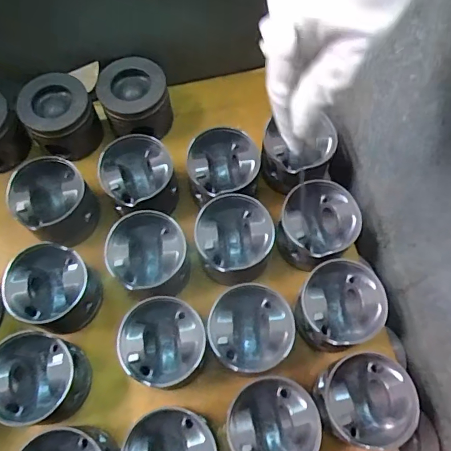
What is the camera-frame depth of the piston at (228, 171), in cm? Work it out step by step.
Opposite edges: (205, 130), (205, 203)
Actual span across the line of sight ≈ 9.3 cm
Apparent span = 203 - 130 = 73 px
Focal length ≈ 440 px
Distance = focal length × actual span / apparent span = 440 × 9.3 / 73 = 56.1 cm
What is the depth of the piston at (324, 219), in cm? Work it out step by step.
Opposite edges: (310, 180), (309, 271)
Actual span across the line of sight ≈ 10.9 cm
Apparent span = √((310 - 309)² + (271 - 180)²) = 91 px
Distance = focal length × actual span / apparent span = 440 × 10.9 / 91 = 52.7 cm
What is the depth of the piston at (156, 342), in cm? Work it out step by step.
Opposite edges: (161, 296), (161, 388)
Actual span across the line of sight ≈ 10.1 cm
Apparent span = 388 - 296 = 92 px
Distance = focal length × actual span / apparent span = 440 × 10.1 / 92 = 48.3 cm
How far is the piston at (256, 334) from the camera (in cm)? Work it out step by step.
Opposite edges: (249, 283), (249, 374)
Actual span across the line of sight ≈ 10.1 cm
Apparent span = 374 - 283 = 91 px
Distance = focal length × actual span / apparent span = 440 × 10.1 / 91 = 48.8 cm
